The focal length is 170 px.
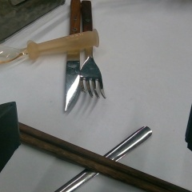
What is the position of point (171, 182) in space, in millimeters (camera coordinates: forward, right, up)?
(128, 54, -63)

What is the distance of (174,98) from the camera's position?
18.1 centimetres

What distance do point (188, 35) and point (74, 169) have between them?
25.4 cm

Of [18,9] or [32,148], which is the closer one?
[32,148]

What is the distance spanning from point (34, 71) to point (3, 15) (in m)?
0.07

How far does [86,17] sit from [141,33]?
0.08 m

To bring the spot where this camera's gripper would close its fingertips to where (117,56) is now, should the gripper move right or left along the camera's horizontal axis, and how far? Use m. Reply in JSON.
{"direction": "right", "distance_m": 0.023}

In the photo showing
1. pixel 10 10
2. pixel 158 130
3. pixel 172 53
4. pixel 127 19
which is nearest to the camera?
pixel 158 130

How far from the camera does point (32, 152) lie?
0.415ft

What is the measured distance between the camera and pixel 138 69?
203mm

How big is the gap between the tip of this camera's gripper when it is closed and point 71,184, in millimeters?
56

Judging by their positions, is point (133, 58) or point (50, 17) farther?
point (50, 17)

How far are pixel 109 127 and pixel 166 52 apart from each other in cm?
14.2

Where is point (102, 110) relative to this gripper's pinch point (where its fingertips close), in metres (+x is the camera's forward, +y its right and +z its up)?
(0.046, 0.003, -0.005)

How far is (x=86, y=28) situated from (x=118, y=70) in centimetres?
7.5

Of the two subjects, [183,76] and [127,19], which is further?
[127,19]

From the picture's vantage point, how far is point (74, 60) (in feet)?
0.62

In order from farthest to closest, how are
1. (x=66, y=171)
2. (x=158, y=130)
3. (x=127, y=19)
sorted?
(x=127, y=19) > (x=158, y=130) > (x=66, y=171)

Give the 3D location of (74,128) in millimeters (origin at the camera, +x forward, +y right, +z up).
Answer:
(144, -18, -27)

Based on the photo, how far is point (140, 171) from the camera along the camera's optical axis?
0.413ft

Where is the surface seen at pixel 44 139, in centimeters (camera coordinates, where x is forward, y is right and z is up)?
(13.0, -3.9, -3.3)

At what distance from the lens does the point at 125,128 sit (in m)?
0.15

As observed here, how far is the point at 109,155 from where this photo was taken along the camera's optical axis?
0.433 feet

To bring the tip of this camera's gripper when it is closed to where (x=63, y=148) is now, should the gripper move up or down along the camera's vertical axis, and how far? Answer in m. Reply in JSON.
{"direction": "down", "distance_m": 0.032}

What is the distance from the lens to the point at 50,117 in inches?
5.77

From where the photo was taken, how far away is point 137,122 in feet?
0.51
